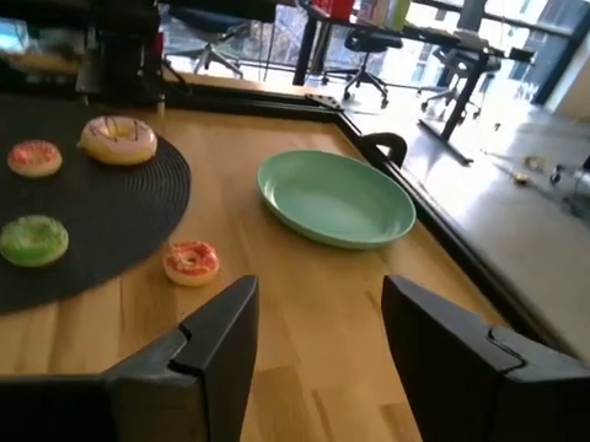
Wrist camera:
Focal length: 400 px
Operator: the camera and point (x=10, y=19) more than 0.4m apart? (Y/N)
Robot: Y
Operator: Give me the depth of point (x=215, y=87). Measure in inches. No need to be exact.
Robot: about 28in
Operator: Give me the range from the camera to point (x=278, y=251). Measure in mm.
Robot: about 413mm
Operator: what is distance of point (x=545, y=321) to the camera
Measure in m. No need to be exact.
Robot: about 0.40m
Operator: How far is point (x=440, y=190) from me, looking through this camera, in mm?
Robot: about 2548mm
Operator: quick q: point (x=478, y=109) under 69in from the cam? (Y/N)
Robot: N
